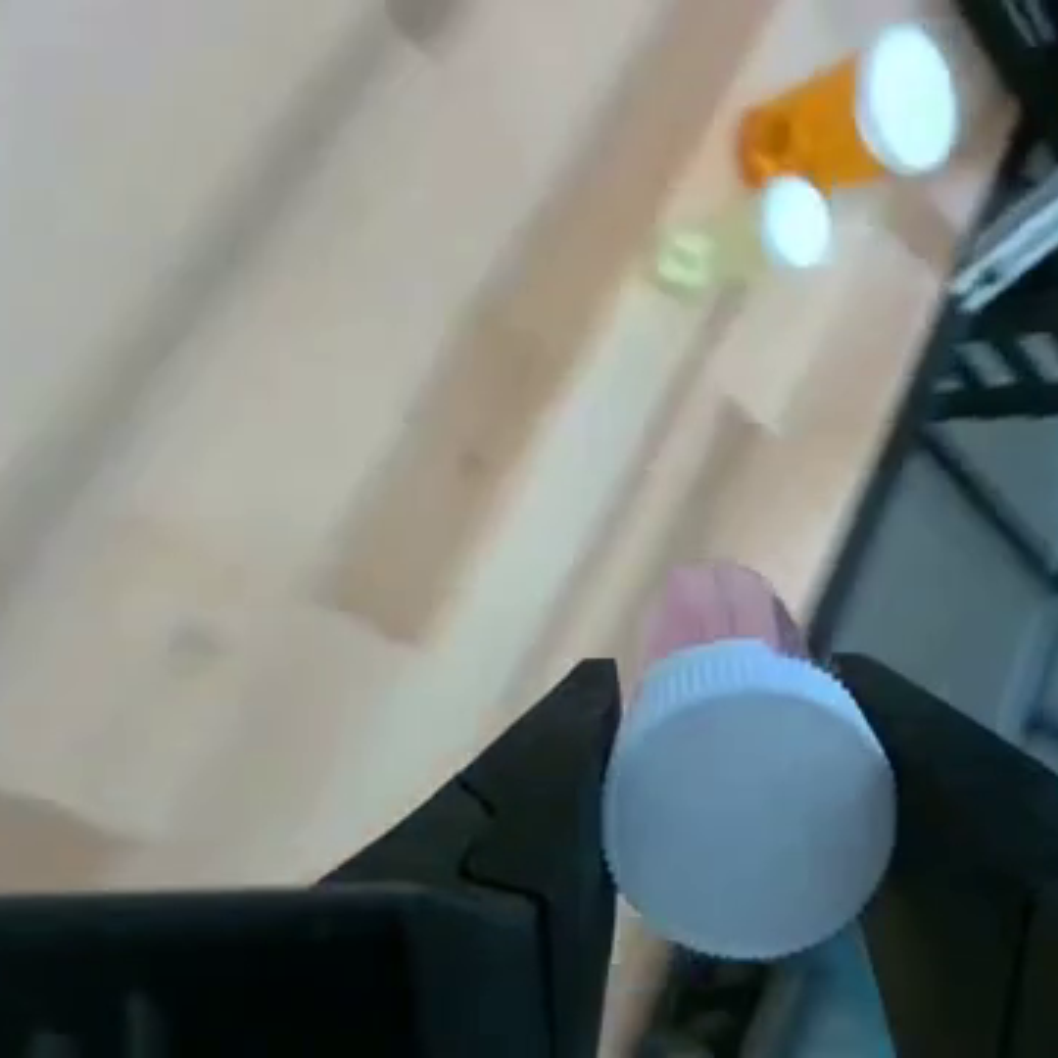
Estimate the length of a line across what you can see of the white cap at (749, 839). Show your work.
Actual size ≈ 2.7 cm
Edges: (749, 642), (749, 956)
Size in the image = 956 - 642 = 314 px
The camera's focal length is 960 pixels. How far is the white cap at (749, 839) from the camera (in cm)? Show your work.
Depth = focal length · actual size / size in the image = 960 · 2.7 / 314 = 8.3 cm
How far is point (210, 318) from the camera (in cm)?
24.4
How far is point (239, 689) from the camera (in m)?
0.252
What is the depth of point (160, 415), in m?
0.238
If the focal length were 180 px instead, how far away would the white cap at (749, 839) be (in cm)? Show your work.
Depth = focal length · actual size / size in the image = 180 · 2.7 / 314 = 1.5 cm
